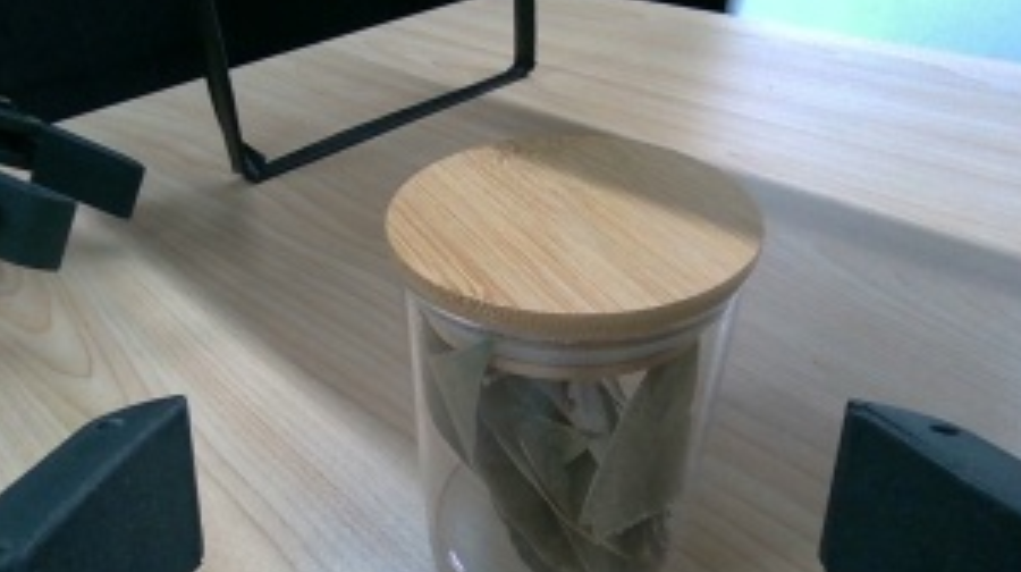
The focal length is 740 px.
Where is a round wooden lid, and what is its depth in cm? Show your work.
Location: (573, 236)
Edges: (389, 238), (760, 238)
Size in pixels = 760 - 389 = 371 px
Real size ≈ 6.3 cm
Depth = focal length · real size / size in pixels = 740 · 6.3 / 371 = 12.6 cm
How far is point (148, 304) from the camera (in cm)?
27.9
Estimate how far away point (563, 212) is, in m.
0.135
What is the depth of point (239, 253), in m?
0.304
